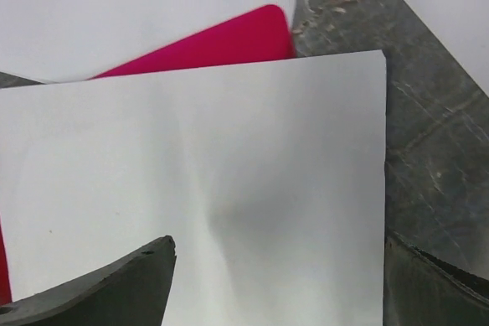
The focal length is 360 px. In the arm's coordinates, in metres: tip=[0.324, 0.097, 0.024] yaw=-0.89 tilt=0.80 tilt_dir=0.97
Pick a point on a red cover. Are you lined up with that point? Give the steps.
Red cover: at (249, 39)
Going straight down, the gripper lands at: (288, 236)
Error right in the image ≈ -0.017 m
Error up in the image ≈ 0.086 m
Image right, in the arm's axes = (cos(yaw), sin(yaw)) = (cos(-0.89), sin(-0.89)) = (0.629, -0.777)
Image up, in the arm's axes = (-sin(yaw), cos(yaw)) = (0.777, 0.629)
Move = error right × image right + error up × image up = -0.017 × (0.629, -0.777) + 0.086 × (0.777, 0.629) = (0.056, 0.067) m
Target = tip + move = (0.324, 0.097) + (0.056, 0.067) = (0.380, 0.164) m
Length of the move = √(0.056² + 0.067²) = 0.087 m
Lined up (within 0.02 m)? 0.087 ≥ 0.02, so no
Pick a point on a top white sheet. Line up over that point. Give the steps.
Top white sheet: at (222, 157)
Going straight down, the gripper lands at: (288, 236)
Error right in the image ≈ -0.031 m
Error up in the image ≈ 0.035 m
Image right, in the arm's axes = (cos(yaw), sin(yaw)) = (cos(-0.89), sin(-0.89)) = (0.629, -0.777)
Image up, in the arm's axes = (-sin(yaw), cos(yaw)) = (0.777, 0.629)
Move = error right × image right + error up × image up = -0.031 × (0.629, -0.777) + 0.035 × (0.777, 0.629) = (0.008, 0.046) m
Target = tip + move = (0.324, 0.097) + (0.008, 0.046) = (0.332, 0.143) m
Length of the move = √(0.008² + 0.046²) = 0.047 m
Already lined up (within 0.02 m)? 0.047 ≥ 0.02, so no
